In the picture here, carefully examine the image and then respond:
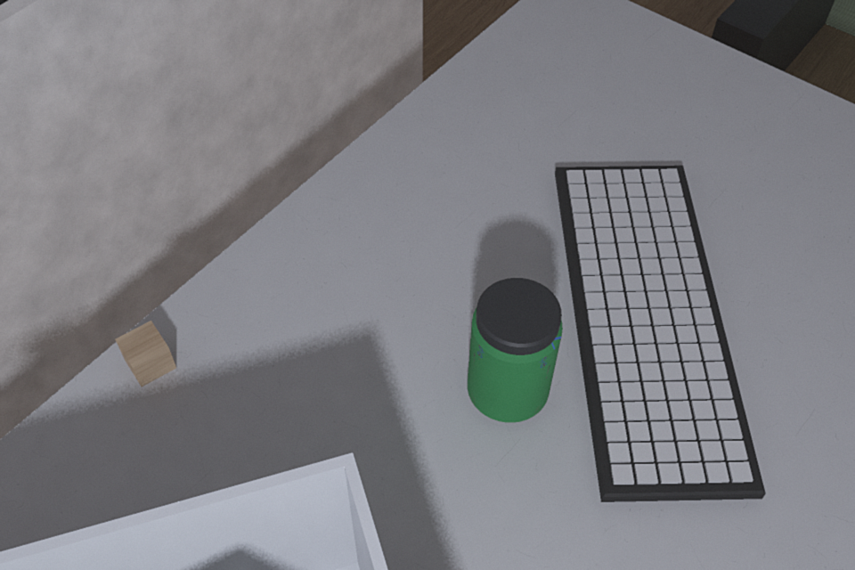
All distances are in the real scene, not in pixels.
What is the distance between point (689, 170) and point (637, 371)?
26.9 centimetres

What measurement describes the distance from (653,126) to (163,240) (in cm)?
61.2

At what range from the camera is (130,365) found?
815 millimetres

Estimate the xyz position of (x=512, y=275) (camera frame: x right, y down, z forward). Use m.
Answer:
(0.080, -0.009, 0.907)

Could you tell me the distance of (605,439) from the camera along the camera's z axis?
2.590 ft

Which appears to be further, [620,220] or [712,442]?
[620,220]

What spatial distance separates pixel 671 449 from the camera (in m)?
0.78

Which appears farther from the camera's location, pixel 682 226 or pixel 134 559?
pixel 682 226

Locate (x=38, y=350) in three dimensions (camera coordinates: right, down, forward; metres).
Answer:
(-0.456, 0.077, 1.127)

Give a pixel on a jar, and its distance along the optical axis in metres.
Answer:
[513,349], 0.722 metres

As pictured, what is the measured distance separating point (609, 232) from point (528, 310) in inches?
8.49

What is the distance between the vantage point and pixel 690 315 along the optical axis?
86.0cm

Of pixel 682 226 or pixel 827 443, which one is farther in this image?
pixel 682 226

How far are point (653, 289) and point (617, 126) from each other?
22.9cm

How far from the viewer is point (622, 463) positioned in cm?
77.7

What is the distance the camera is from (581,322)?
858 millimetres

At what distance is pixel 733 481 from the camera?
76.6 cm

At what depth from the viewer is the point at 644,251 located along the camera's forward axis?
2.964ft

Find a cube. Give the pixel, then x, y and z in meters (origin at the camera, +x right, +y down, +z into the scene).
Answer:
(146,354), at (-0.237, 0.058, 0.812)
